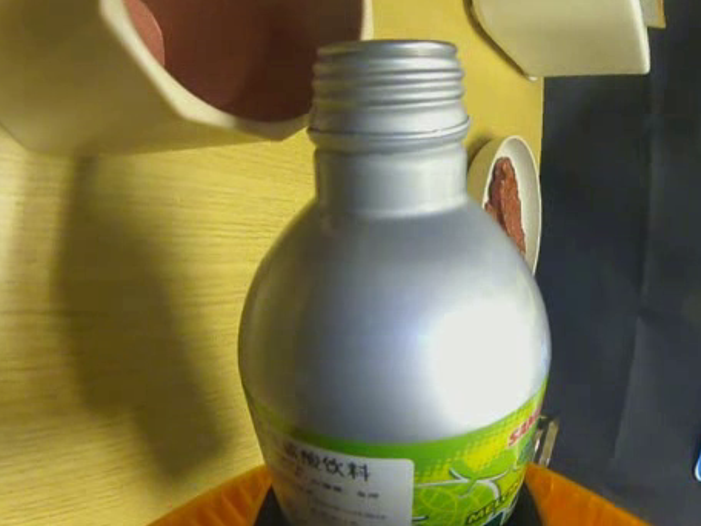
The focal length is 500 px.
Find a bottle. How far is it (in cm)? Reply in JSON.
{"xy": [394, 326], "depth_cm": 7.8}
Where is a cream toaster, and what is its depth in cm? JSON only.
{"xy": [563, 0], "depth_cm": 41.5}
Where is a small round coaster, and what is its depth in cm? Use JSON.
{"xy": [511, 196], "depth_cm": 58.8}
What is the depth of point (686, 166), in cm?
65.9
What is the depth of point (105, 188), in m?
0.203
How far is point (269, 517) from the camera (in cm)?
11.3
